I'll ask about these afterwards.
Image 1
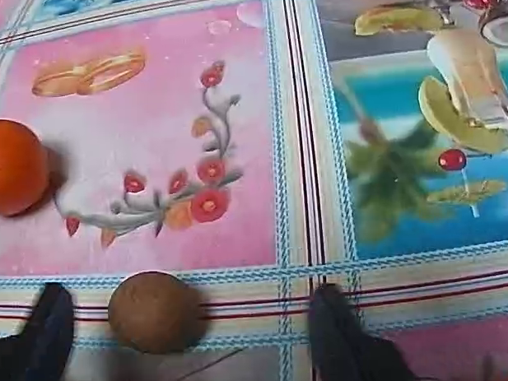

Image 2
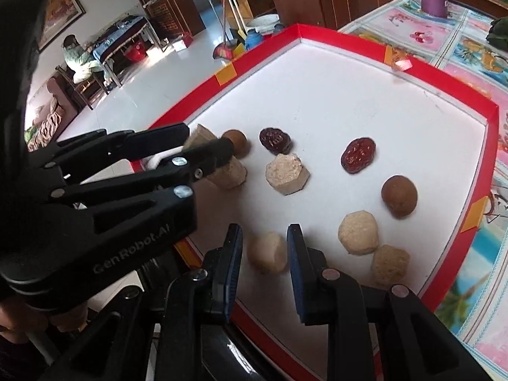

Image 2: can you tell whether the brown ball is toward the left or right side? right
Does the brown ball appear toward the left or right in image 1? left
